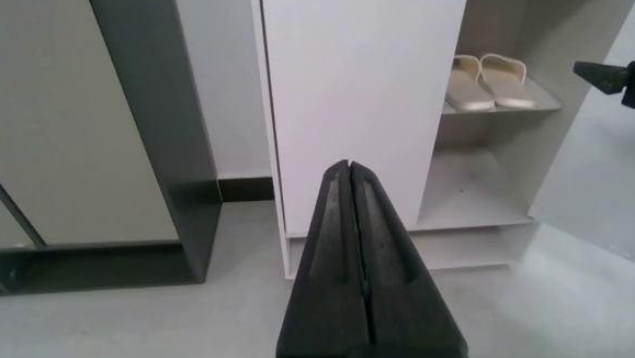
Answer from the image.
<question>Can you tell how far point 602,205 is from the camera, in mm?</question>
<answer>599 millimetres</answer>
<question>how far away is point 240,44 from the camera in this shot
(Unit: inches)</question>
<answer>27.6 inches</answer>
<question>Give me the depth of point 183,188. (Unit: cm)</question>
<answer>67.1 centimetres</answer>
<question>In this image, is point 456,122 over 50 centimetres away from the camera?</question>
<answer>yes</answer>
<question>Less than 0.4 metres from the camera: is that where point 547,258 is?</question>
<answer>no</answer>
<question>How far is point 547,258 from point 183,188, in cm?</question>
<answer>78.8 centimetres</answer>
